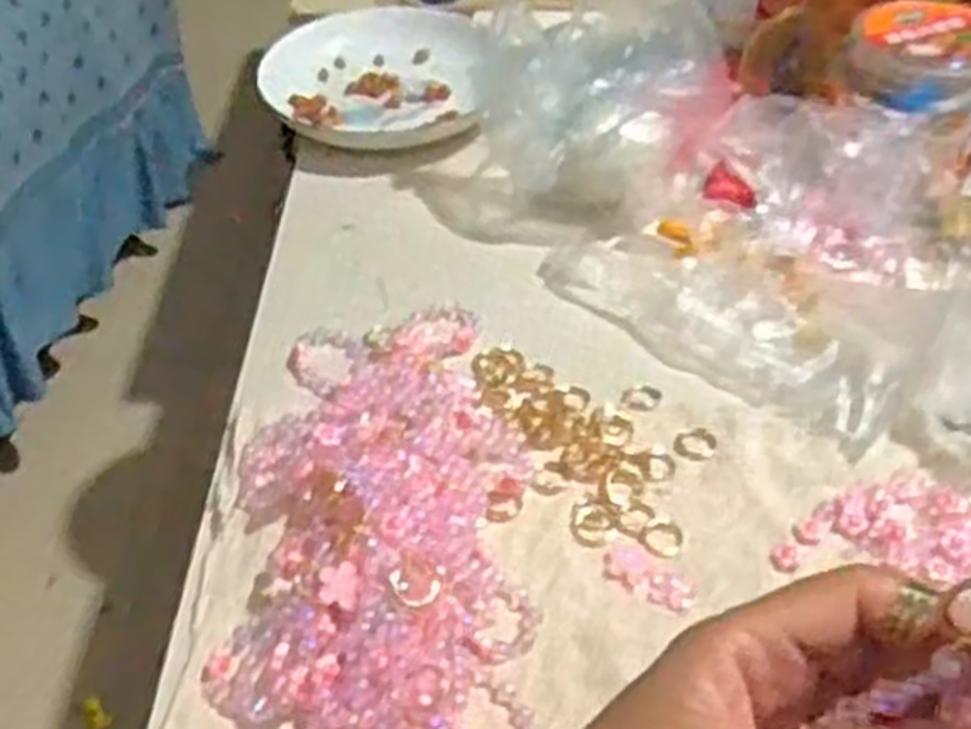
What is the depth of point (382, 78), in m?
0.900
